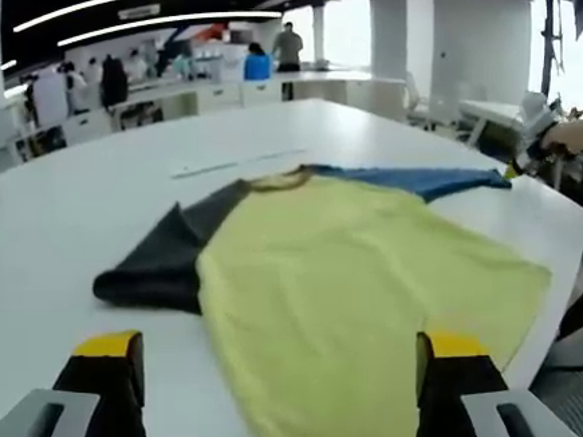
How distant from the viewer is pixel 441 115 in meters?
3.103

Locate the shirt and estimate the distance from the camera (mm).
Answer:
(359, 303), 245 mm

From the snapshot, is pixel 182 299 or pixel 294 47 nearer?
pixel 182 299

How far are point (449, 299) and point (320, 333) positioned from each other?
0.133m

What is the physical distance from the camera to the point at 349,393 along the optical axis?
174 mm

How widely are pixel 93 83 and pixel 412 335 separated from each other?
2515 millimetres

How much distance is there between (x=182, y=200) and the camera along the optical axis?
0.419 metres

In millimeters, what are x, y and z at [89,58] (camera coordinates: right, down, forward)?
(-4300, -3461, 4228)

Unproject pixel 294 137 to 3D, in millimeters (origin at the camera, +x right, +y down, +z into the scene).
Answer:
(8, -200, 684)

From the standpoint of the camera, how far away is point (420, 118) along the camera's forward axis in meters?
3.090

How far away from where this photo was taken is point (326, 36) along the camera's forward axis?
203.37 inches

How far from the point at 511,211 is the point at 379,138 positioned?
0.390 m

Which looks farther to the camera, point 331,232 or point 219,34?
point 219,34

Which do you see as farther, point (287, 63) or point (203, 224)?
point (287, 63)

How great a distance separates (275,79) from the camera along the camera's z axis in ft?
7.980

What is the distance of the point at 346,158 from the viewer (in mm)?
562

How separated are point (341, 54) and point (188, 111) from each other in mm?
4015

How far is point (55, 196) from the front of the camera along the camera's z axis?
0.451 meters
